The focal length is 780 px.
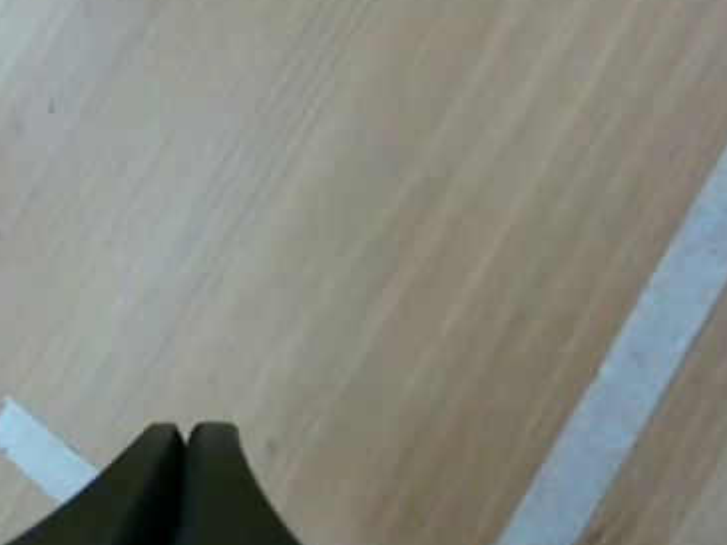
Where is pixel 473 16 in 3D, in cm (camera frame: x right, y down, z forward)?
(2.4, -5.7, 17.1)

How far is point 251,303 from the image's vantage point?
0.173m

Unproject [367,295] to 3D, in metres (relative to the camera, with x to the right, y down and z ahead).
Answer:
(0.000, 0.005, 0.168)

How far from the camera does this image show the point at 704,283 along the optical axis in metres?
0.154

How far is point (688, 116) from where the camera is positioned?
0.159 metres

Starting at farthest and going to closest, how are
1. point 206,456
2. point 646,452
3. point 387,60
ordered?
point 387,60 > point 646,452 > point 206,456

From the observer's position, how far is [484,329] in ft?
0.531

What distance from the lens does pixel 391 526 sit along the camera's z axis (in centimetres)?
16.0

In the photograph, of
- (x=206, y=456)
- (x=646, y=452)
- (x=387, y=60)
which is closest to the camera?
(x=206, y=456)

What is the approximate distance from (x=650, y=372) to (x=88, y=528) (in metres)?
0.113

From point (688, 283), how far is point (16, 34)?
175mm

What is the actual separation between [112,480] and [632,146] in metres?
0.120

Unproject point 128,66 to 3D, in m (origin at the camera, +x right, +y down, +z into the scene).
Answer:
(-0.060, -0.052, 0.189)

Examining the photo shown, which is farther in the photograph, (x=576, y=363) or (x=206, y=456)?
(x=576, y=363)

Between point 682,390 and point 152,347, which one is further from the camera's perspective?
point 152,347

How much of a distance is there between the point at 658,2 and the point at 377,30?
59 mm

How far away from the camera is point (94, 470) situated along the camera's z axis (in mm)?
175

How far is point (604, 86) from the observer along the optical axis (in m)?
0.163

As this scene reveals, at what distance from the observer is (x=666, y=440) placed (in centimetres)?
15.2

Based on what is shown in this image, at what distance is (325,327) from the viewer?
0.554ft

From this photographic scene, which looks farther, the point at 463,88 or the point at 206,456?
the point at 463,88

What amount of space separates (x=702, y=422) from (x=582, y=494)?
0.026 metres

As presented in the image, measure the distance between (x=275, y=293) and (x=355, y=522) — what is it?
51 millimetres
